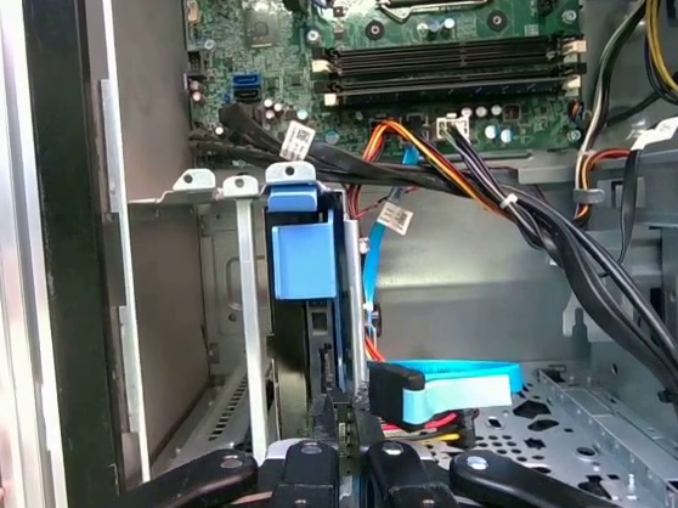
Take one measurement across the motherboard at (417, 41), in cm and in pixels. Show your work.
Physical size ≈ 24.4 cm
Opposite edges: (186, 41), (583, 41)
Apparent size = 583 − 186 = 397 px
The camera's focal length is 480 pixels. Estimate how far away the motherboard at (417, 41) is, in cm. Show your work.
Distance from the camera = focal length × physical size ÷ apparent size = 480 × 24.4 ÷ 397 = 29.5 cm
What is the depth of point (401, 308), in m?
0.330
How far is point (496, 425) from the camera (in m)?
0.266
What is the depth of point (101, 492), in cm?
16.2
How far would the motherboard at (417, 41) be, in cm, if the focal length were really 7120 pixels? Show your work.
Distance from the camera = focal length × physical size ÷ apparent size = 7120 × 24.4 ÷ 397 = 437.6 cm
